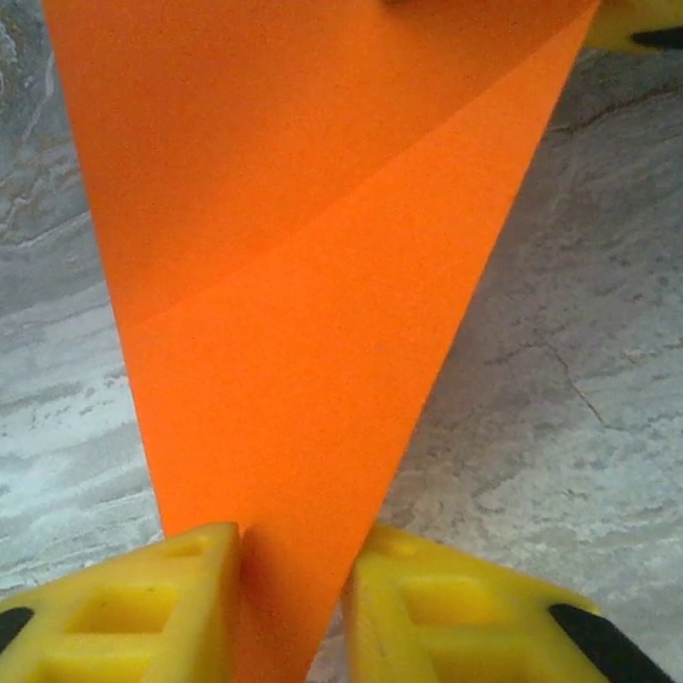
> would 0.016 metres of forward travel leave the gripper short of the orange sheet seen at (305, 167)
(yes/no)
yes
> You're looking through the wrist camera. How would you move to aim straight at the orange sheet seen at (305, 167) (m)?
right 0.003 and up 0.056
